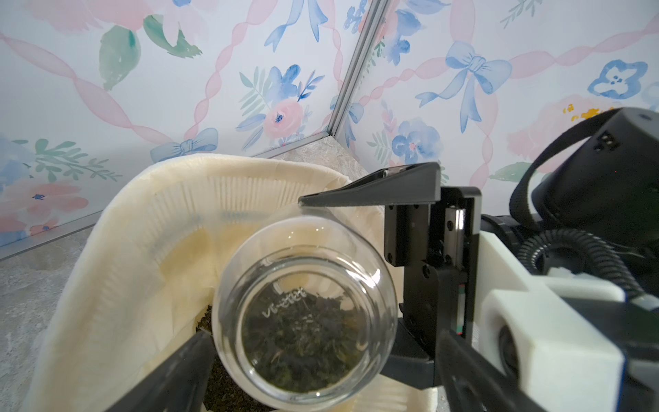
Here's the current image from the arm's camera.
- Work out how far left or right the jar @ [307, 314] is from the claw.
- 0.7 centimeters to the left
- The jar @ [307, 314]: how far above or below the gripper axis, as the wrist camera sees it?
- 1.1 centimeters up
